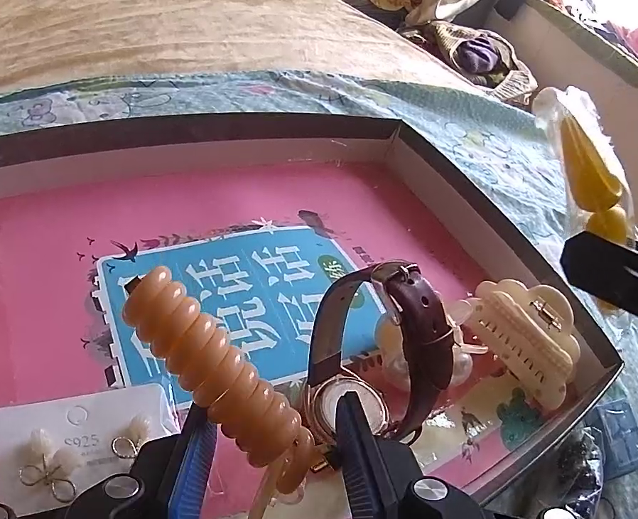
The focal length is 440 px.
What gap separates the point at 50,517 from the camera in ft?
0.20

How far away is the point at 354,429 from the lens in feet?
0.33

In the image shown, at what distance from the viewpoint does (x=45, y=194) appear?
199 mm

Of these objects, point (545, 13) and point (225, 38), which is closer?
point (225, 38)

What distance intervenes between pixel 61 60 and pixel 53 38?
79 millimetres

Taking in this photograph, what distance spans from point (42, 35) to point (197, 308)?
18.14 inches

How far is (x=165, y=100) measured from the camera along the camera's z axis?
30.1cm

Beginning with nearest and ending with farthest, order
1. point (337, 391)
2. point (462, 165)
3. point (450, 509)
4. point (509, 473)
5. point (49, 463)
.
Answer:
point (450, 509) → point (49, 463) → point (509, 473) → point (337, 391) → point (462, 165)

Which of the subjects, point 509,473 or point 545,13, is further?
point 545,13

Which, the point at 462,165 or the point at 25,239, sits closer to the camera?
the point at 25,239

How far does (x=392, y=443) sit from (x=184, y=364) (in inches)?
2.03

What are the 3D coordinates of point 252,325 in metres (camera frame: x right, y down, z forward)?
(-0.027, 0.027, 0.179)

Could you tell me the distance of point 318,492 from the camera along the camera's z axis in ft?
0.45

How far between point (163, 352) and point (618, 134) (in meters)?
1.80

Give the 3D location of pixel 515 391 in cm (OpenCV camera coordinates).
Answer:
(10.2, 6.4, 20.1)

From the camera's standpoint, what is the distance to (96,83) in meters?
0.30

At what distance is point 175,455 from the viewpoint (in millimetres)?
83

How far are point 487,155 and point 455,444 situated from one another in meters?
0.34

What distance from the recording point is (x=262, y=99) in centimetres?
34.5

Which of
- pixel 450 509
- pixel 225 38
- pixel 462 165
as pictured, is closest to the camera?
pixel 450 509

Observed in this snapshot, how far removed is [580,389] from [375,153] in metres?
0.21

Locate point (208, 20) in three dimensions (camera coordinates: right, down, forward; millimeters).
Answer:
(-138, -323, 511)

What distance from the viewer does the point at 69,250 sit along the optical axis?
18.0cm
